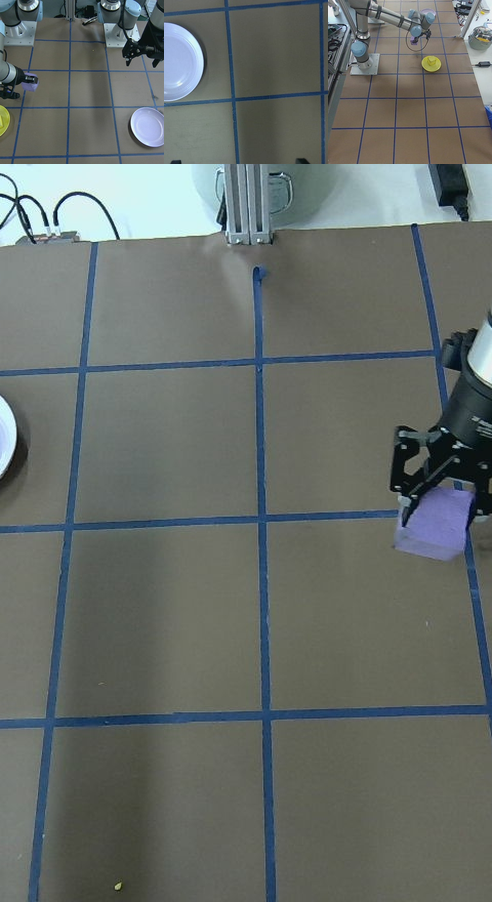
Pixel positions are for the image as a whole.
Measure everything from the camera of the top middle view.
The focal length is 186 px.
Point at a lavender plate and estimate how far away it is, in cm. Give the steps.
Pixel: (165, 60)
Endpoints: (165, 22), (165, 101)
Size in pixels = 101 - 22 = 79 px
Actual size ≈ 20.0 cm
Distance = focal length * actual size / size in pixels = 186 * 20.0 / 79 = 47.1 cm
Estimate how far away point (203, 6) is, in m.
0.482
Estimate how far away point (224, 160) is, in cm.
52.6
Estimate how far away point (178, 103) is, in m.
0.511
